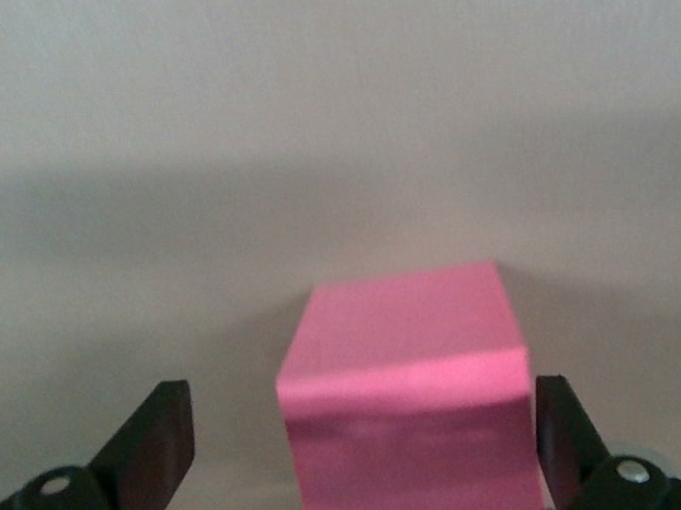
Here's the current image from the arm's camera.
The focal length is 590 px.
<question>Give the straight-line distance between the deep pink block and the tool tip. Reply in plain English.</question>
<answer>Distance from the fingertips to the deep pink block: 1.2 inches.</answer>
